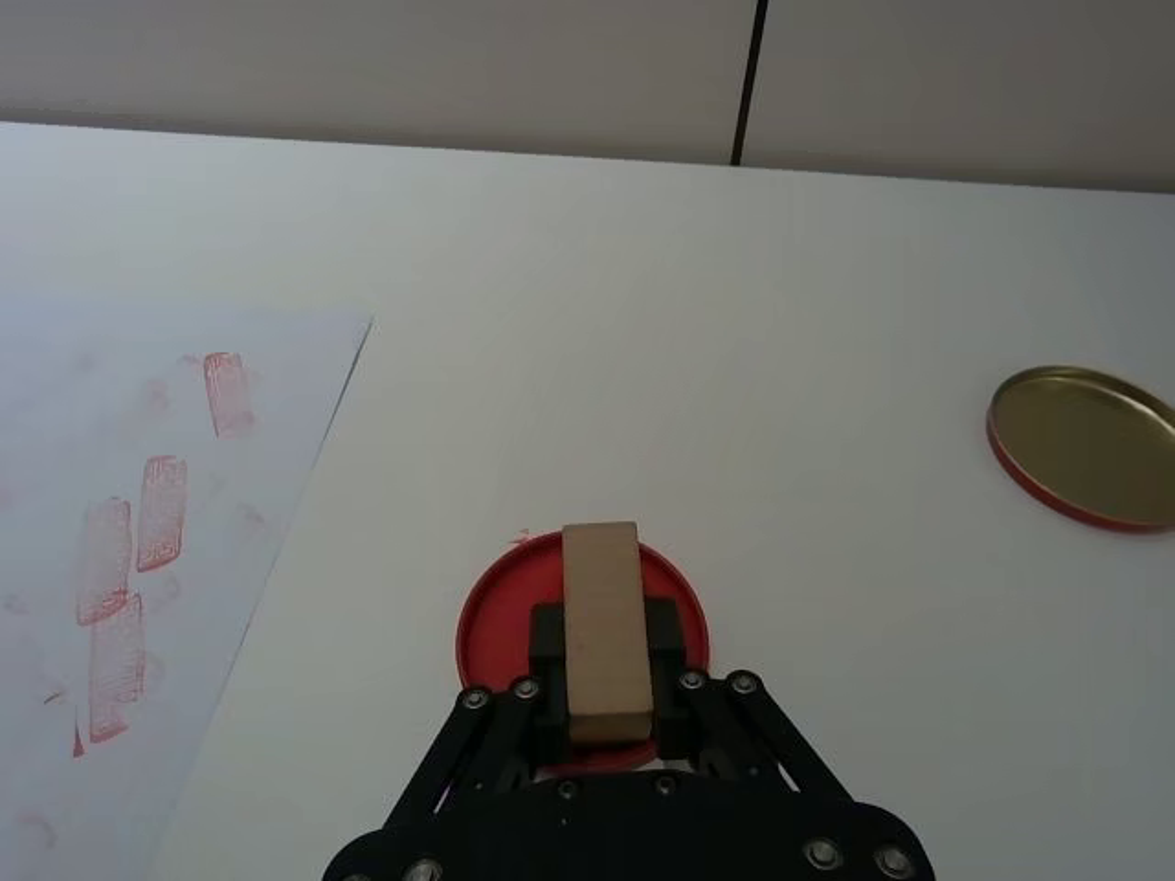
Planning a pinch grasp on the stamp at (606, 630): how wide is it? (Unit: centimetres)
1.8 centimetres
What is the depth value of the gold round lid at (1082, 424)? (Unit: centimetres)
23.2 centimetres
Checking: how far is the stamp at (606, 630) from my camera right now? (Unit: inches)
6.4 inches
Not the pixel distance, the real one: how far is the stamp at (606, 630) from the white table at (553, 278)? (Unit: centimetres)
15.8 centimetres
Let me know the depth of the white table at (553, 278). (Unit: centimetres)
27.9 centimetres
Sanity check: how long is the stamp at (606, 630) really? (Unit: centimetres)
4.9 centimetres
